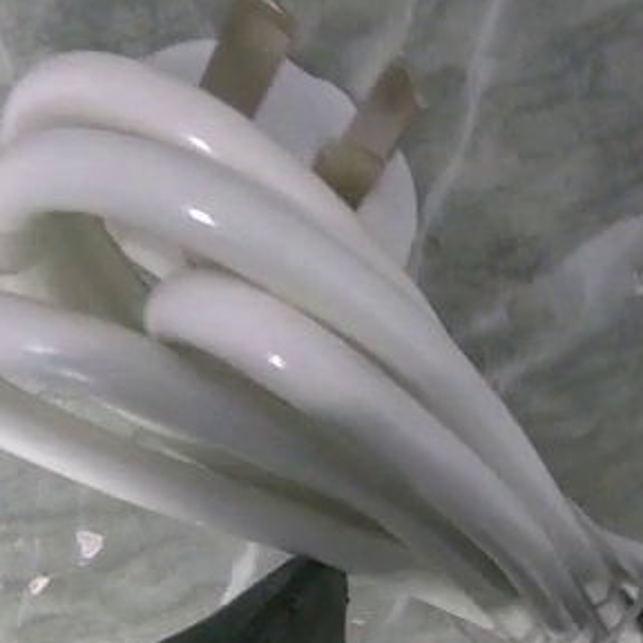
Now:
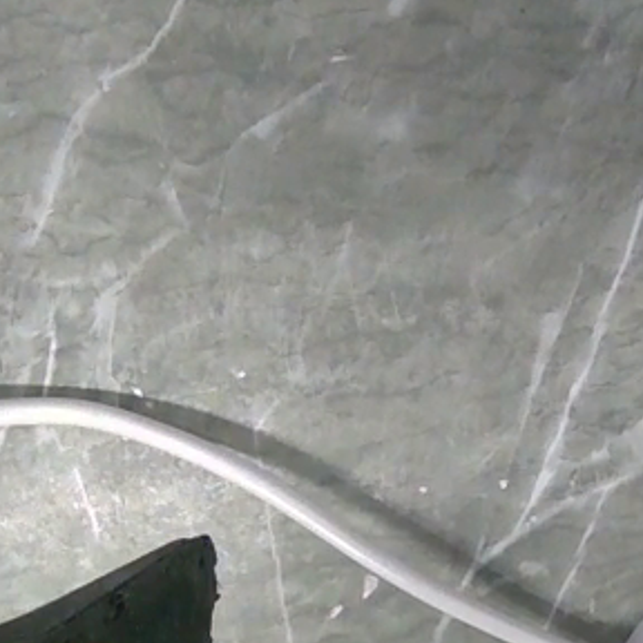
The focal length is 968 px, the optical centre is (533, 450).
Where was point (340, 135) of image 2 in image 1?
out of view
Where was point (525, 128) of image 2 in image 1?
out of view
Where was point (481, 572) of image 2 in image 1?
hidden
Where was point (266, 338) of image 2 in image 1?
out of view
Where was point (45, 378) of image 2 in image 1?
out of view
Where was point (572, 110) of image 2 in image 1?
out of view
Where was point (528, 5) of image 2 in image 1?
out of view
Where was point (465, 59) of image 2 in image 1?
out of view
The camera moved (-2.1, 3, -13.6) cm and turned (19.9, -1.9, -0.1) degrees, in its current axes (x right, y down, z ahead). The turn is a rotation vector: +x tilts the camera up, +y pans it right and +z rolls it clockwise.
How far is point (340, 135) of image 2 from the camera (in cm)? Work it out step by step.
Match in image 1: out of view, so can't triangulate
Depth by eye: about 23.8 cm
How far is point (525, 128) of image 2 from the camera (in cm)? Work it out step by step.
Match in image 1: out of view, so can't triangulate
Depth by eye: about 24.5 cm
